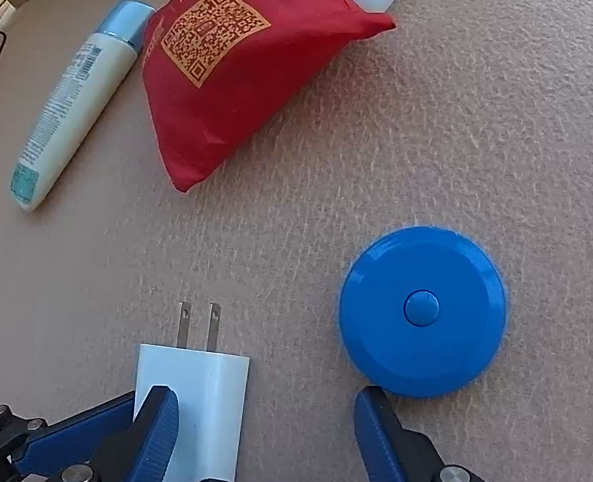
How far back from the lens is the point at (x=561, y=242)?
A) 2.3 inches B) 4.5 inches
B)
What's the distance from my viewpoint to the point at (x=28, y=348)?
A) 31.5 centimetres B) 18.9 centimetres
B)
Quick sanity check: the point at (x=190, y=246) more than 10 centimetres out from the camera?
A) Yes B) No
A)
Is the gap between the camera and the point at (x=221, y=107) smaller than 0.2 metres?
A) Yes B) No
A)
